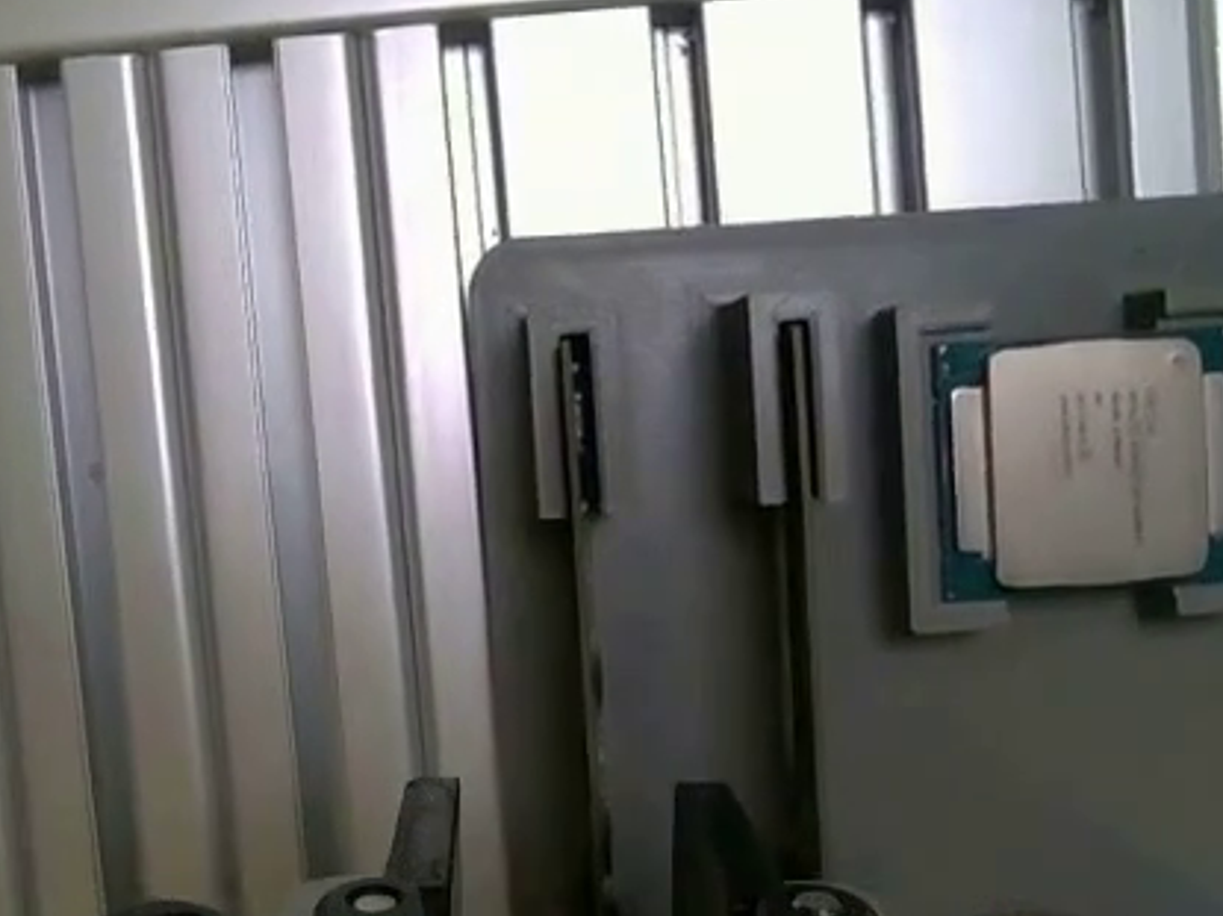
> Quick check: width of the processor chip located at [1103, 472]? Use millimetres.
39
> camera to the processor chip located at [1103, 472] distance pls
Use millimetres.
200
